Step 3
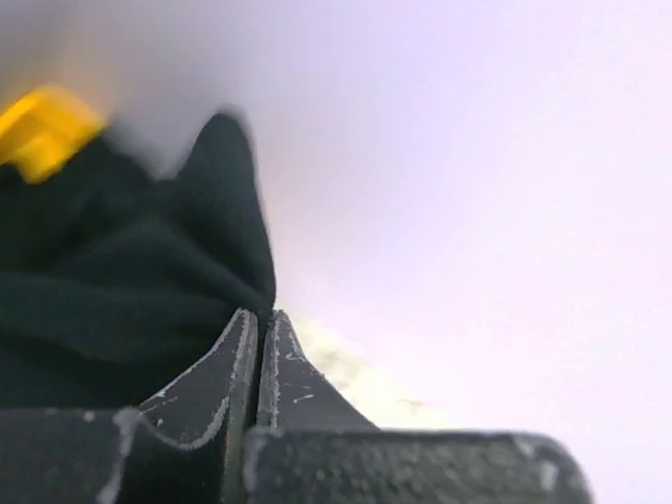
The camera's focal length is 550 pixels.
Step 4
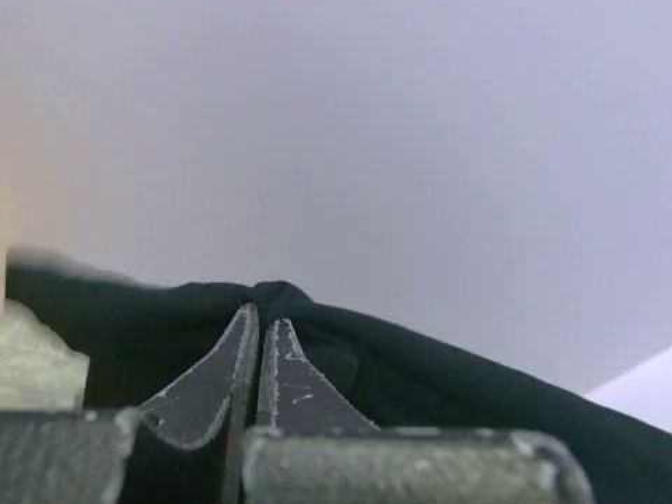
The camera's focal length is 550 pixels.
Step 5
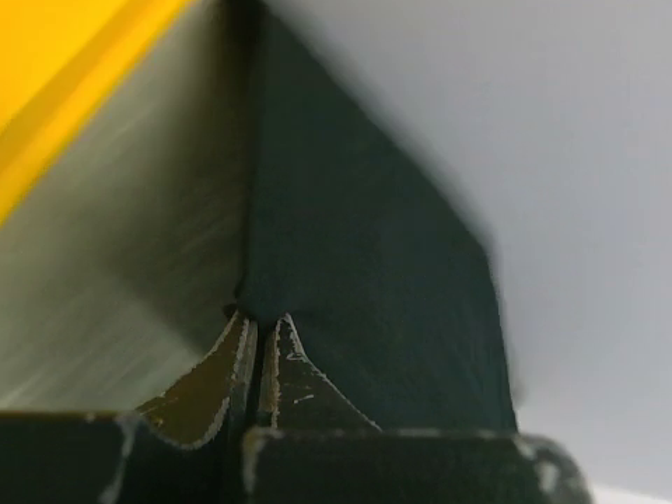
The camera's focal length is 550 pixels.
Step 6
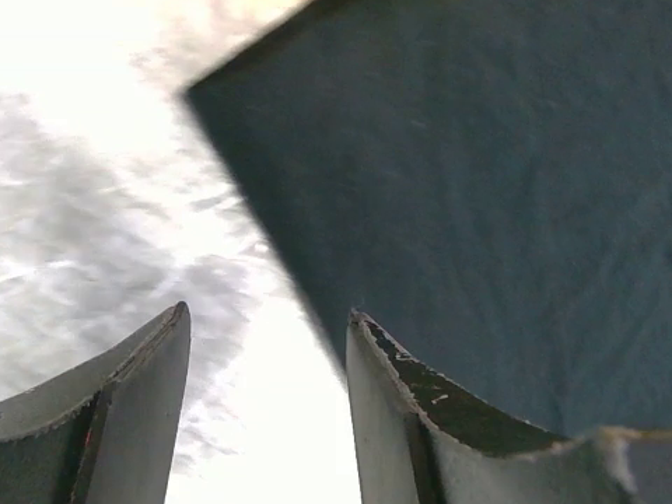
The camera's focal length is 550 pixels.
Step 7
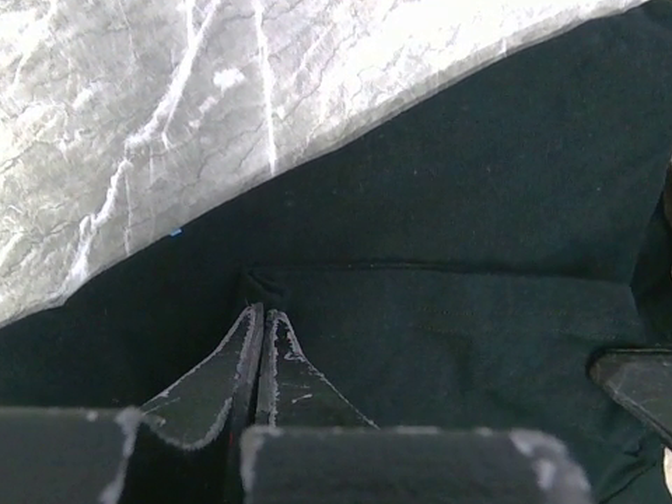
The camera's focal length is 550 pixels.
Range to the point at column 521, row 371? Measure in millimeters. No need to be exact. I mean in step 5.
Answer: 719 mm
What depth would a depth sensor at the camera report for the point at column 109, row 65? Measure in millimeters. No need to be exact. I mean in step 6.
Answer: 158 mm
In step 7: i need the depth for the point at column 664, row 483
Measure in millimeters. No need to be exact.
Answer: 309 mm
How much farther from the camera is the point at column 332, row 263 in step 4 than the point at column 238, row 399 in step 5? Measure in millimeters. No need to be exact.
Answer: 573 mm
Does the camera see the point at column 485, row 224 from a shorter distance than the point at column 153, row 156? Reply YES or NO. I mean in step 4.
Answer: NO
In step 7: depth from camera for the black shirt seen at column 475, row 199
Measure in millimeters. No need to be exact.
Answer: 190 mm
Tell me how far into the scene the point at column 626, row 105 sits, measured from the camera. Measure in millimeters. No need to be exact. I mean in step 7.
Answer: 214 mm
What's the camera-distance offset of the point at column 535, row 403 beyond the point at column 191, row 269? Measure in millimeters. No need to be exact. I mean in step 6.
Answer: 152 mm
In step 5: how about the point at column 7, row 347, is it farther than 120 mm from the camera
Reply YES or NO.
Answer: YES
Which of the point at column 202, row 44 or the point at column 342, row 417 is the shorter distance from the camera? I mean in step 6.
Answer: the point at column 202, row 44
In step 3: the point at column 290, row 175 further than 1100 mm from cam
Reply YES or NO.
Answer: NO
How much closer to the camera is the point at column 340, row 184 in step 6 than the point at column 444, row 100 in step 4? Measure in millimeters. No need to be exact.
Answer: 301 mm
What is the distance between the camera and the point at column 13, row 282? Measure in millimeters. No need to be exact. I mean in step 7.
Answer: 130 mm
